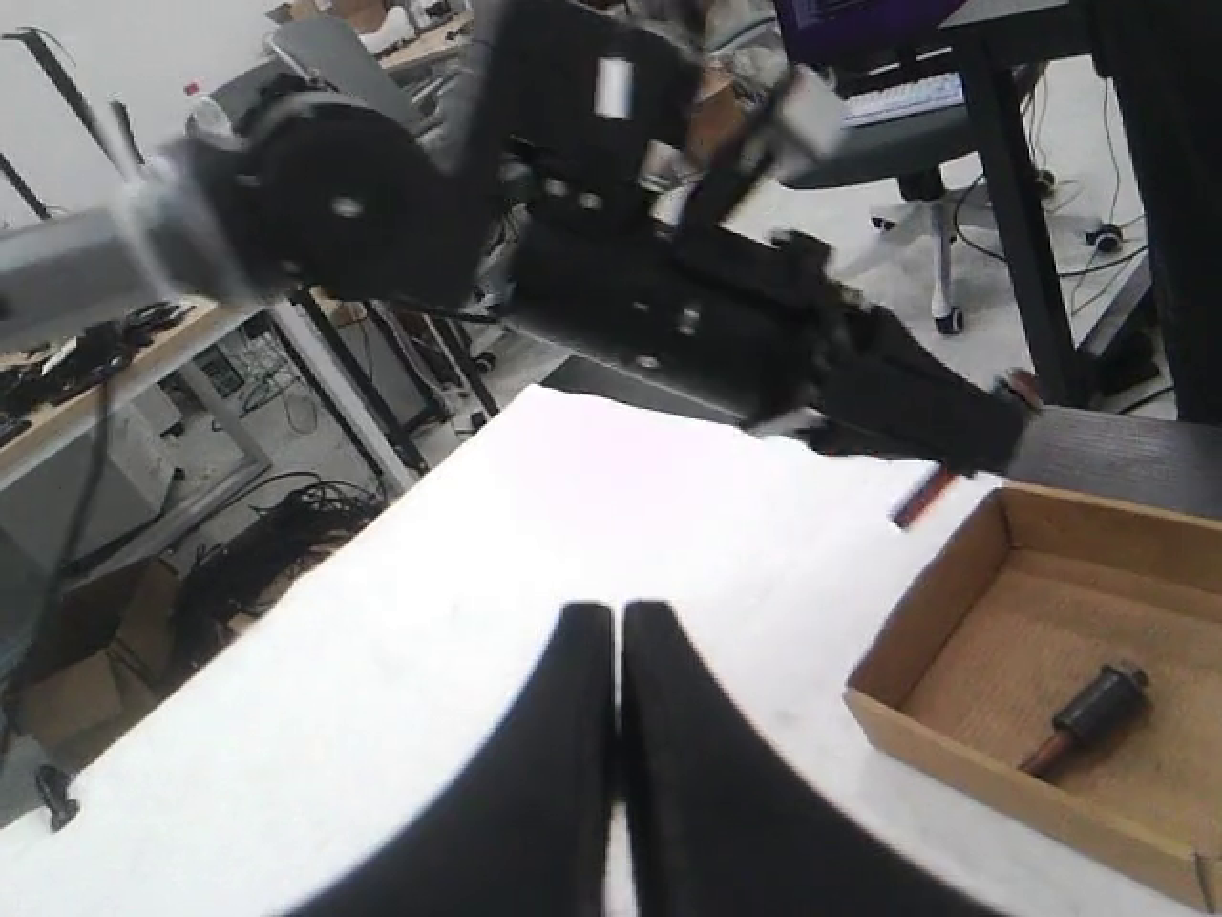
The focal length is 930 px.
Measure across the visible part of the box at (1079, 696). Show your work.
Actual span ≈ 15.8 cm
Opposite edges: (1019, 818), (1171, 514)
Span in the image = √((1171 - 1019)² + (818 - 514)²) = 340 px
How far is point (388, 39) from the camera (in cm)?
391.1
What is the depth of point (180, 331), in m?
1.715
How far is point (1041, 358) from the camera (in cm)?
151.4
